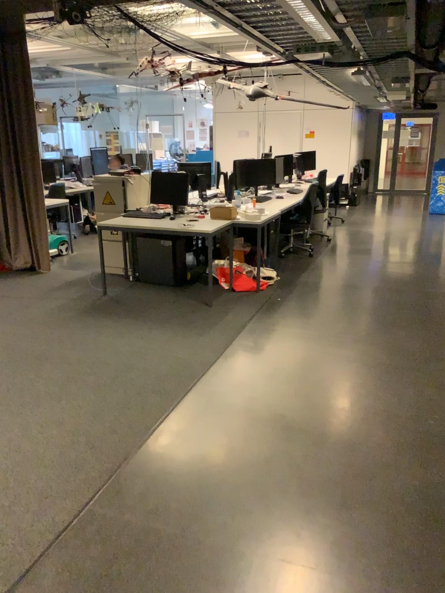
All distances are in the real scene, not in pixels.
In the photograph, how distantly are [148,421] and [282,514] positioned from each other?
0.97 meters

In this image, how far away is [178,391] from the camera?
10.1 feet

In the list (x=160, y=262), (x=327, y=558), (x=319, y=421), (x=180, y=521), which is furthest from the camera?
(x=160, y=262)

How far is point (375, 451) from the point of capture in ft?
8.04

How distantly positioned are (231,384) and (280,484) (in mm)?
990

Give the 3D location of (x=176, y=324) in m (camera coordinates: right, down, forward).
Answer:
(-0.38, 0.29, 4.14)

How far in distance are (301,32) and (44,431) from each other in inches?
108

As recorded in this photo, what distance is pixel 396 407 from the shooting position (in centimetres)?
284

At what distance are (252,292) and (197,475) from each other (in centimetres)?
280

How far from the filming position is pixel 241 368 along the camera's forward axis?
338 cm

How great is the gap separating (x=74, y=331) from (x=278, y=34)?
2.65m

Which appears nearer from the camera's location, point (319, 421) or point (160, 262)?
point (319, 421)

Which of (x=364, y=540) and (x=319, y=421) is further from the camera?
(x=319, y=421)

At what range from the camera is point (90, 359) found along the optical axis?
3.50 meters

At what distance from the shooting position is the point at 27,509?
2.08 meters

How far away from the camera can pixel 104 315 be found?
4.36 m

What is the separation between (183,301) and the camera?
185 inches

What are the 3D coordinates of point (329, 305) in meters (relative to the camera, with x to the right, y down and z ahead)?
(1.00, 0.15, 4.61)

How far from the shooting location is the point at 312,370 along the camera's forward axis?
10.9 ft

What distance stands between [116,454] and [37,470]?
14.5 inches

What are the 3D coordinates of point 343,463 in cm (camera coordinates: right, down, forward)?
(58, 83, 237)

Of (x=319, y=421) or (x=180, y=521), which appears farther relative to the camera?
(x=319, y=421)

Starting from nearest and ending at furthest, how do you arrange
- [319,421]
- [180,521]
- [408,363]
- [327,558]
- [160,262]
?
[327,558] → [180,521] → [319,421] → [408,363] → [160,262]
